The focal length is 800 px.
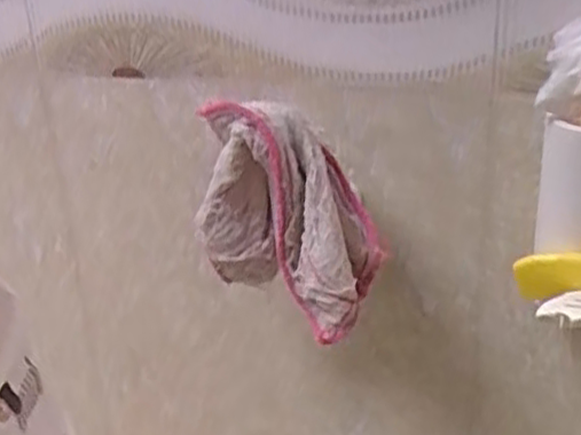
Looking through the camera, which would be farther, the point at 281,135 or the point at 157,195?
the point at 157,195

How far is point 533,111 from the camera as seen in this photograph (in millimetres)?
421

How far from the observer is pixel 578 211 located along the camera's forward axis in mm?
460

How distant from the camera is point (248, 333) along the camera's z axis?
569 mm

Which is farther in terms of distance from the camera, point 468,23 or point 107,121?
point 107,121

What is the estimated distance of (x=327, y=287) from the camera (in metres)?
0.429

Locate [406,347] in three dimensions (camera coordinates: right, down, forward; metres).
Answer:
(0.077, 0.087, 0.533)

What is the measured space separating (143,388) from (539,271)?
33.1cm

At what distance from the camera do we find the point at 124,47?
1.654 feet

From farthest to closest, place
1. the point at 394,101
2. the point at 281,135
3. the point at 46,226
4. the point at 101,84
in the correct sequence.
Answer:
the point at 46,226 → the point at 101,84 → the point at 394,101 → the point at 281,135

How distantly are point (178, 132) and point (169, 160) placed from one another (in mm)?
25

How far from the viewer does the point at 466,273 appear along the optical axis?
0.491 meters

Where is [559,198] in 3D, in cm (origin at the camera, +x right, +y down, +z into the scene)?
(15.6, -1.1, 46.3)

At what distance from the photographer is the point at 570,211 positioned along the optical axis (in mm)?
466

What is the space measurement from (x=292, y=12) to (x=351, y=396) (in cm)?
26.9

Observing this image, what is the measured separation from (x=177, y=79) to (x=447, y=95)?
16.8 cm

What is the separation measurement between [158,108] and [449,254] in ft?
0.678

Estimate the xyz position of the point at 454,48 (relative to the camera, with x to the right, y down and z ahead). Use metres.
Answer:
(0.090, -0.093, 0.439)

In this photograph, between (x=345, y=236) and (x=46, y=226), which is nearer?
(x=345, y=236)

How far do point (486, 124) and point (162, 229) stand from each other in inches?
9.33

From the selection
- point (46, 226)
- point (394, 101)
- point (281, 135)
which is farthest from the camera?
point (46, 226)

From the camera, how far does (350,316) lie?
0.437m

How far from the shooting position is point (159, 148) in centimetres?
52.8
